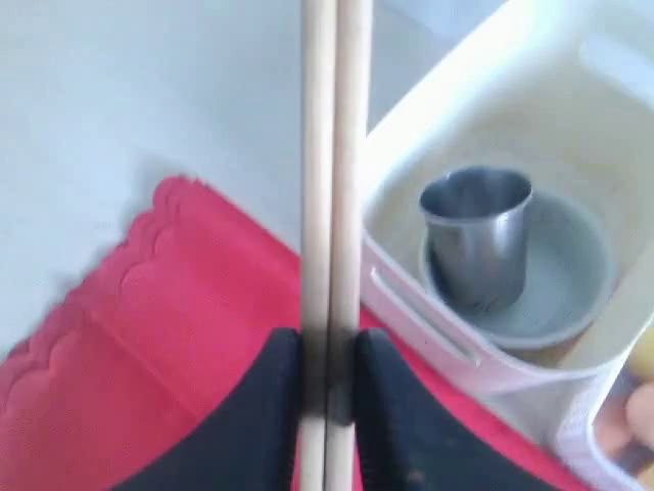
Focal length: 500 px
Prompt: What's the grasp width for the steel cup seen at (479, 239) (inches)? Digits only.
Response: 2.6

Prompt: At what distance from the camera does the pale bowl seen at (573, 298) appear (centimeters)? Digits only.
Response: 36.7

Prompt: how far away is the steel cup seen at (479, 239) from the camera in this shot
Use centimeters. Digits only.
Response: 33.3

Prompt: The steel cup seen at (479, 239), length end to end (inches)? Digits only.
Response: 4.1

